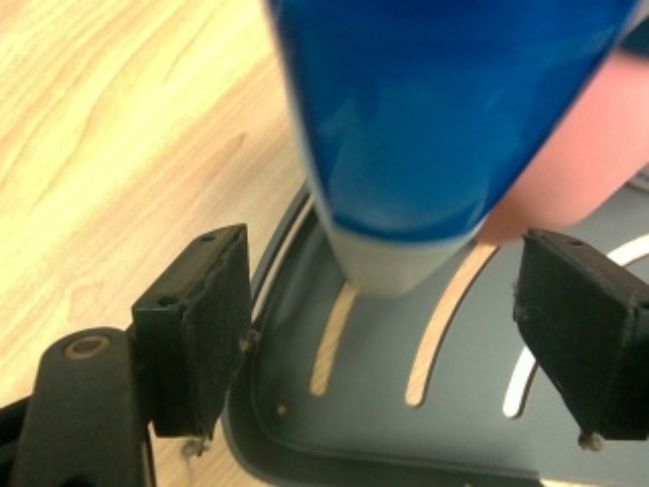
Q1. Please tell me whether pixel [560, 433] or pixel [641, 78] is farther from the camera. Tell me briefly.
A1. Pixel [560, 433] is further.

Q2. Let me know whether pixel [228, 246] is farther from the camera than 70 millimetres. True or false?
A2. True.

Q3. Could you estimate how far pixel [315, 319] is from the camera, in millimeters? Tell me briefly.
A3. Depth: 190 millimetres.

